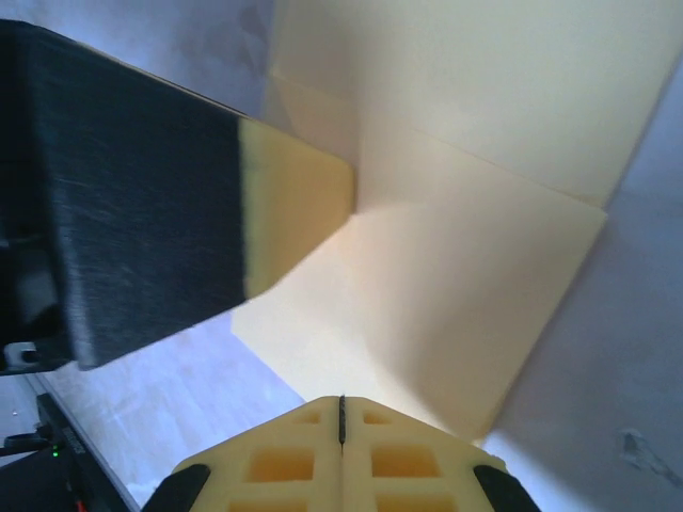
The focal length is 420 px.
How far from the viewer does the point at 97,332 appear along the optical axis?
75 mm

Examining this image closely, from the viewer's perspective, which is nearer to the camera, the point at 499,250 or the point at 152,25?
the point at 499,250

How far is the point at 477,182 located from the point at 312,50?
5.8 cm

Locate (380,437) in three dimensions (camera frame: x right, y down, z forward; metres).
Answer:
(0.007, 0.030, 0.071)

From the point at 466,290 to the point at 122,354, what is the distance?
72 mm

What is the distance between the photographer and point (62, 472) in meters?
0.348

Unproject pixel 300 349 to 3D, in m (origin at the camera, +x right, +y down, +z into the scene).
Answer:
(-0.013, 0.029, 0.136)

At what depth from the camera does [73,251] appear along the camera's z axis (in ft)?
0.227

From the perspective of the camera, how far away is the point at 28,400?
19.24 inches

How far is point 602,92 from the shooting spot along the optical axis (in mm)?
70

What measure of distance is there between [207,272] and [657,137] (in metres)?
0.080

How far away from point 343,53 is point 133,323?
79 mm

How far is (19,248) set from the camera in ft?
0.239

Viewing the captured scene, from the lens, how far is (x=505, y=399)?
91mm

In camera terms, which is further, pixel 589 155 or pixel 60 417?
pixel 60 417

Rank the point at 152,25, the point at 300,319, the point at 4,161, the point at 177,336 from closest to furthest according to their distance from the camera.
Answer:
the point at 4,161, the point at 300,319, the point at 152,25, the point at 177,336

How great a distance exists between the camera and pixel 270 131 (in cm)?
7.7
